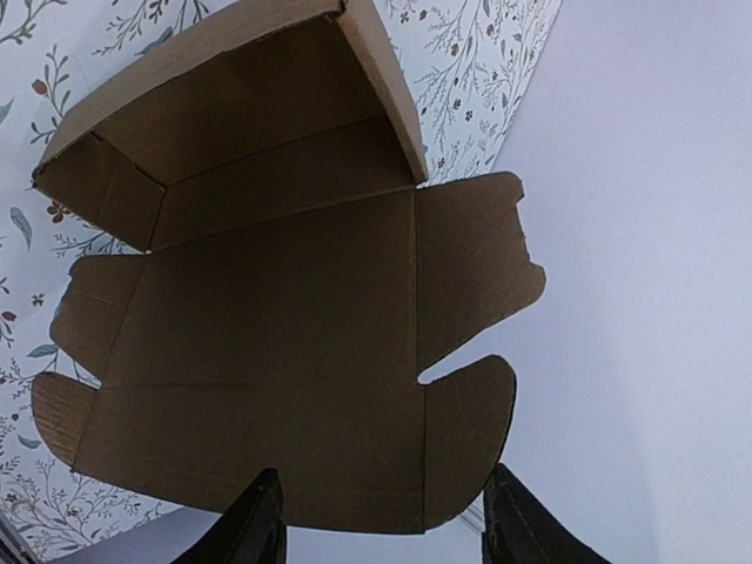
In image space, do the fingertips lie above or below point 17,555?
The fingertips appear above point 17,555 in the photo.

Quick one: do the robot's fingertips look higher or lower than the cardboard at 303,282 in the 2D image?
In the 2D image, the robot's fingertips appear lower than the cardboard at 303,282.

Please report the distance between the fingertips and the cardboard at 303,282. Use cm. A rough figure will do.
Around 10 cm, I'd say.

